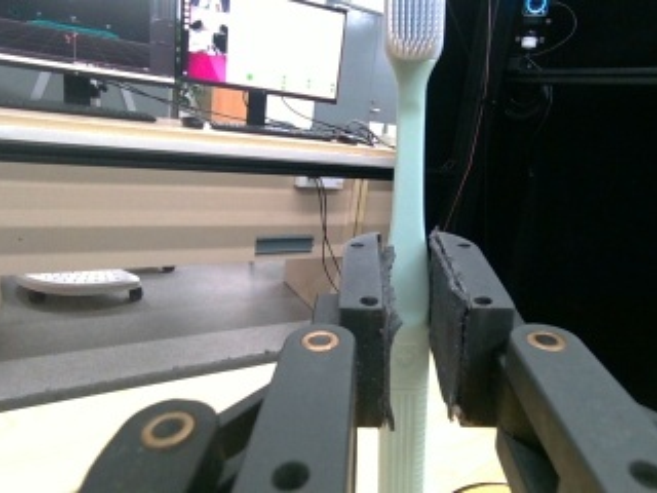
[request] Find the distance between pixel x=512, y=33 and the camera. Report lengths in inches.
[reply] 49.1in
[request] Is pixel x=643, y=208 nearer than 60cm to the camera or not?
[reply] No
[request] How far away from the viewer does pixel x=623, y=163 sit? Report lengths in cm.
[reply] 109.3cm
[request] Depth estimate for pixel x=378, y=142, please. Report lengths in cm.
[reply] 178.0cm
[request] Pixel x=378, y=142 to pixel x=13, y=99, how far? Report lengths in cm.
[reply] 120.5cm
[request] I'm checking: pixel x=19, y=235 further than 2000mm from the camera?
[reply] No
